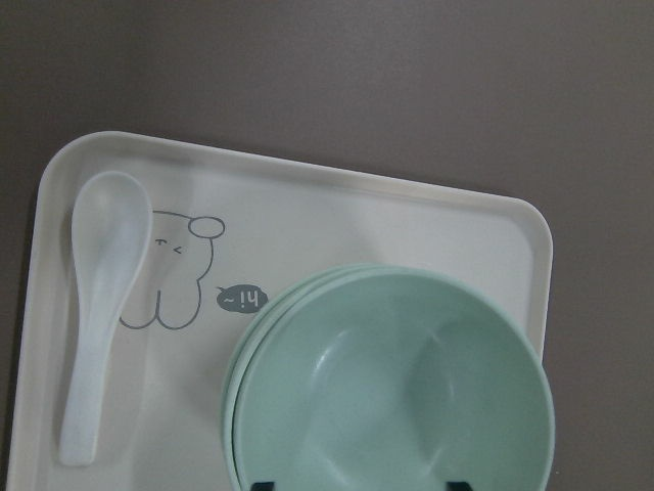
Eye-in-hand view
Looking at this photo, what's the depth of point (284, 77) (mm)?
Answer: Approx. 275mm.
Looking at this photo, what's the depth of point (412, 198) (mm)?
Answer: Approx. 301mm.
Looking at this photo, what's the depth of point (209, 241) (mm)?
Answer: Approx. 261mm.
